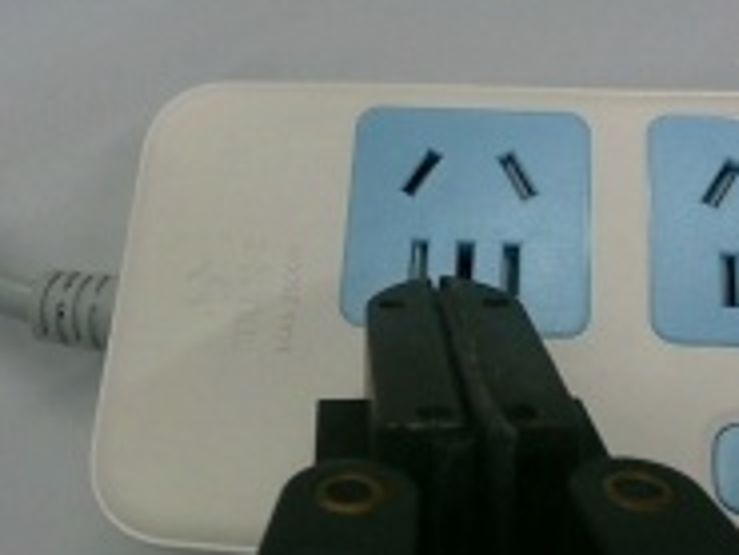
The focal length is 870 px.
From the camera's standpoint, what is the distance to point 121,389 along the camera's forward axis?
0.123 meters

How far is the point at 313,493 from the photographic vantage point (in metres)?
0.071

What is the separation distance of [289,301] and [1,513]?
0.069 meters

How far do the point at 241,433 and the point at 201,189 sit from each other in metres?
0.038

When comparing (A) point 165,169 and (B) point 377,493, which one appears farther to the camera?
(A) point 165,169

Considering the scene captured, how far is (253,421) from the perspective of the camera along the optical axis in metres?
0.120

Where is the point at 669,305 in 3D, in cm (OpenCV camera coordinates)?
(4.1, 0.4, 11.8)

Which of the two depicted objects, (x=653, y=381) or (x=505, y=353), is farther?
(x=653, y=381)

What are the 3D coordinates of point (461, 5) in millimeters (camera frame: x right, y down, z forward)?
(18, -54, 173)

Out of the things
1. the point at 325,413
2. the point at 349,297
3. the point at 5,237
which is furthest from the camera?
the point at 5,237

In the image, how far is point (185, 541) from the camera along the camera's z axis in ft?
0.380

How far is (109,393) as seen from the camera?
123 mm

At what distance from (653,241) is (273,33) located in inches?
3.59

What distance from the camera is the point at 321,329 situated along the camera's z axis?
0.122 m

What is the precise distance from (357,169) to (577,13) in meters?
0.069

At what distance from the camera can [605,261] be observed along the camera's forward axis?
12.1 cm

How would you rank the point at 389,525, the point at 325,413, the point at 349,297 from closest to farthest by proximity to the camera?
1. the point at 389,525
2. the point at 325,413
3. the point at 349,297

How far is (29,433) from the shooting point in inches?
6.03

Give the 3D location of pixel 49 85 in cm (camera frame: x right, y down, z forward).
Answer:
(-6.5, -3.9, 17.7)

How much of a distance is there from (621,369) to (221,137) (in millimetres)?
68

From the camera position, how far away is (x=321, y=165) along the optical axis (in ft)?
0.428

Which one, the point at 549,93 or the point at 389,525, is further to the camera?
the point at 549,93
